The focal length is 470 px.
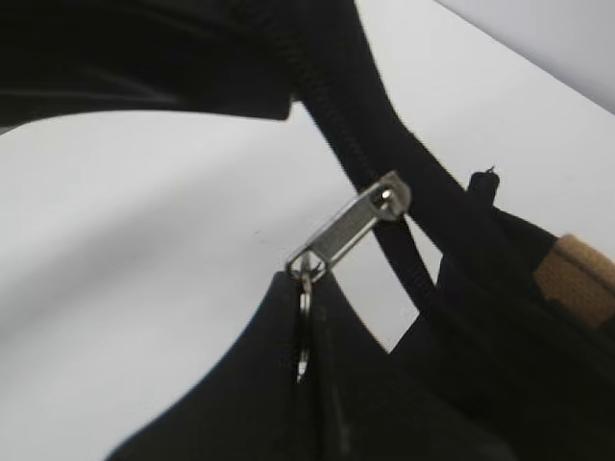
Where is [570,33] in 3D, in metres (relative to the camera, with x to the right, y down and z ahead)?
(0.255, -0.176, 0.465)

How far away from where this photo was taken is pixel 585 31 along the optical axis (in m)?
0.45

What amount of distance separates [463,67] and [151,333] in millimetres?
378

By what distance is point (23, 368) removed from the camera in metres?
0.36

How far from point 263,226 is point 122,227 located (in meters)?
0.13

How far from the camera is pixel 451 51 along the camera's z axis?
1.599ft

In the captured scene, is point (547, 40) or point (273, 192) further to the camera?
point (547, 40)

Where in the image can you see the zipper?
(332,122)

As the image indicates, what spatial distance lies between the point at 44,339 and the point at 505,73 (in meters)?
0.47

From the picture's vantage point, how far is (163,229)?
41.1cm

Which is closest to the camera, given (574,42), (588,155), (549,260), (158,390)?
(549,260)

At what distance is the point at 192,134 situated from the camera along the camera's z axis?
0.47 meters

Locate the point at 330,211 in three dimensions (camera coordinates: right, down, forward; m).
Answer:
(0.017, -0.001, 0.396)

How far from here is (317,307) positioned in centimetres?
9.8

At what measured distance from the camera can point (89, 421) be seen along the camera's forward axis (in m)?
0.33

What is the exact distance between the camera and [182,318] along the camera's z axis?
14.20 inches

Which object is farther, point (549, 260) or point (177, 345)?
point (177, 345)

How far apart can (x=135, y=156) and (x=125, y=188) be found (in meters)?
0.04
